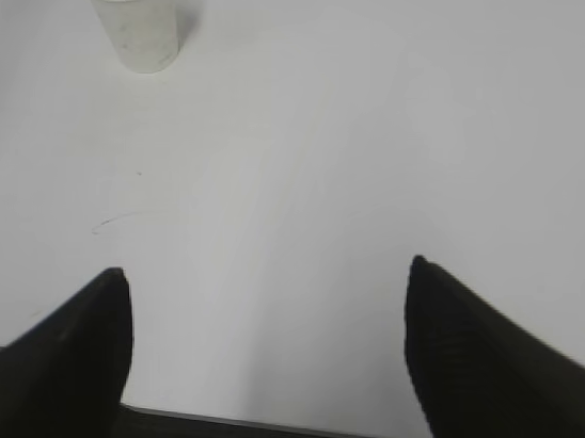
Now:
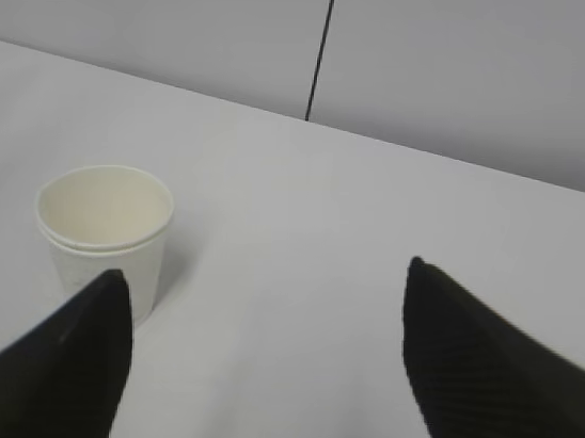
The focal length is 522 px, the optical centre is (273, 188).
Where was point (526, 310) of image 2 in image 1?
[458, 5]
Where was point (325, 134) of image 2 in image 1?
out of view
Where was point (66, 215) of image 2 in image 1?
out of view
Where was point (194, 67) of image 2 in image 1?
out of view
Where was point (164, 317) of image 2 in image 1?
[185, 54]
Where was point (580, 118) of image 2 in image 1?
out of view
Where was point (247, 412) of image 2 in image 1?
[254, 98]
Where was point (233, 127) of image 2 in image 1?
out of view
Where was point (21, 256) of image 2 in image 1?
[70, 32]
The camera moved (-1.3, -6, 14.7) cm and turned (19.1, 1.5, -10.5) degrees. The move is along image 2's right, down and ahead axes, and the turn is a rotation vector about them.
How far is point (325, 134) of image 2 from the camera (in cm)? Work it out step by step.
In image 1: out of view, so can't triangulate
Depth: about 58.8 cm
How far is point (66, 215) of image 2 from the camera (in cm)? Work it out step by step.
In image 1: out of view, so can't triangulate
Depth: about 31.7 cm
